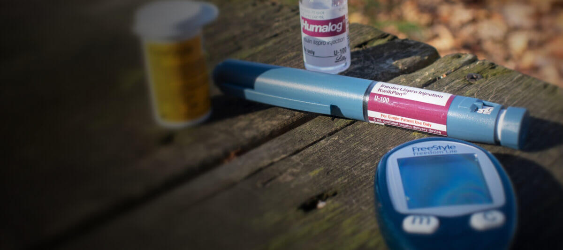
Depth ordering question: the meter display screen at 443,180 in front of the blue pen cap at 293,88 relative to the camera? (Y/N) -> Y
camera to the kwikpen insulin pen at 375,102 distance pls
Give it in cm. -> Approximately 31.3 cm.
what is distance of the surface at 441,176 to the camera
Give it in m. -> It's about 0.273 m away.
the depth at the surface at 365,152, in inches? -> Maybe 11.9 in.
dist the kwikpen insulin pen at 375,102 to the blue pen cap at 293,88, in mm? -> About 39 mm.
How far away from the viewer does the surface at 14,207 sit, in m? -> The camera is 0.266 m from the surface at 14,207.
